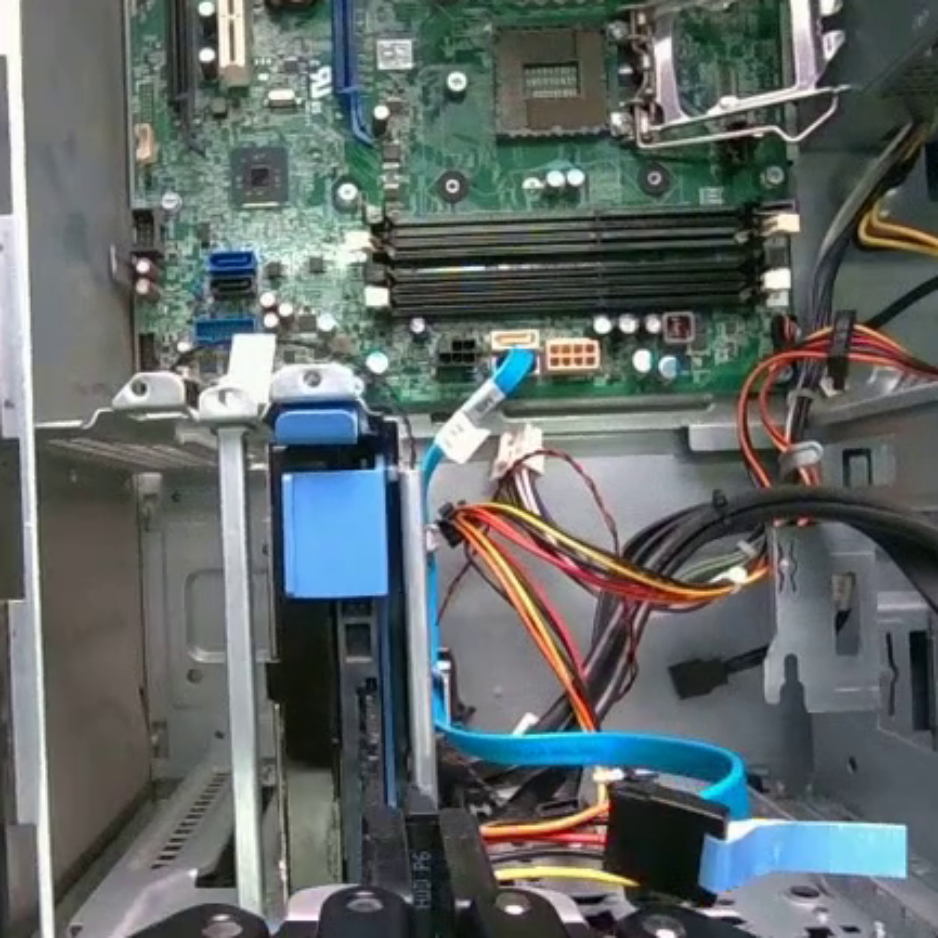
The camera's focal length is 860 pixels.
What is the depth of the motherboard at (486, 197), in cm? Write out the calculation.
Real span: about 24.4 cm
Endpoints: (133, 197), (787, 197)
Span in the image = 787 - 133 = 654 px
Depth = focal length * real span / span in the image = 860 * 24.4 / 654 = 32.1 cm
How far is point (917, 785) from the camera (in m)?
0.256
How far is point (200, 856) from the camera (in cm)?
22.9
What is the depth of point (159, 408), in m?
0.178
